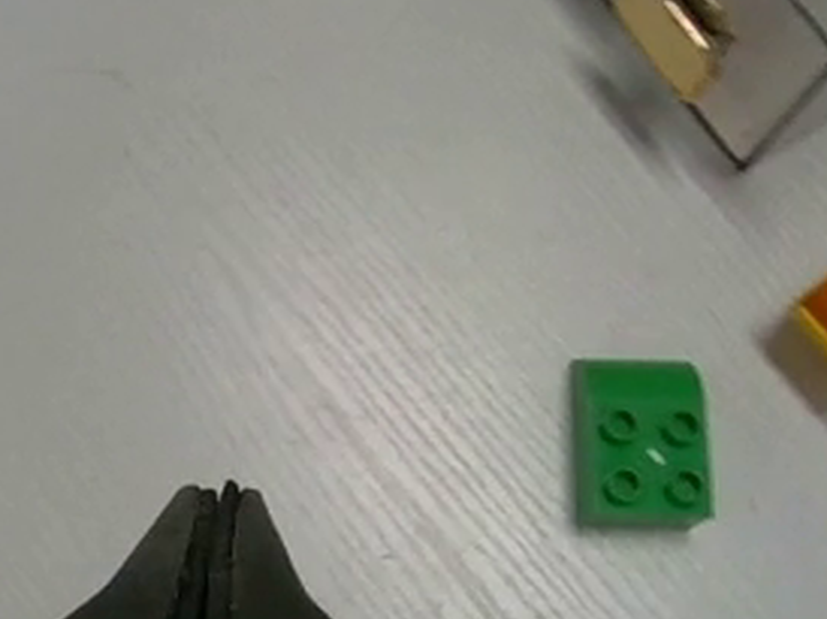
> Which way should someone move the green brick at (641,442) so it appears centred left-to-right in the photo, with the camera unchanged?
left
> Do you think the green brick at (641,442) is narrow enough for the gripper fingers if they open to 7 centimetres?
yes
